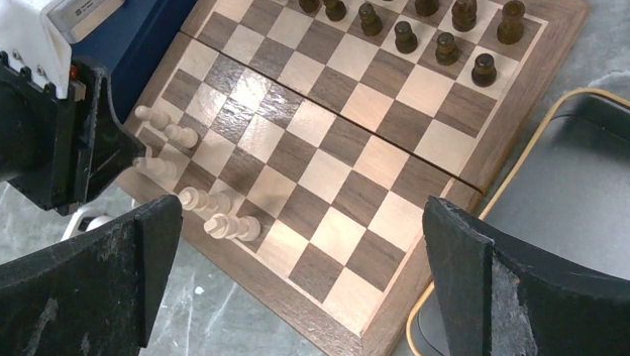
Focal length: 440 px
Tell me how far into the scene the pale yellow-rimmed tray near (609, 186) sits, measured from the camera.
272mm
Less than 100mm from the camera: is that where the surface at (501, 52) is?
nope
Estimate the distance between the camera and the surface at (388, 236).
294mm
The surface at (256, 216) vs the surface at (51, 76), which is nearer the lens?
the surface at (51, 76)
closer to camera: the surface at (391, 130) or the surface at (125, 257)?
the surface at (125, 257)
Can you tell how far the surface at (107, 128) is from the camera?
297mm
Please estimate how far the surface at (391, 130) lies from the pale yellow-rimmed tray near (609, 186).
141mm
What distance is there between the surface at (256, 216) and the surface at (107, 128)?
121mm
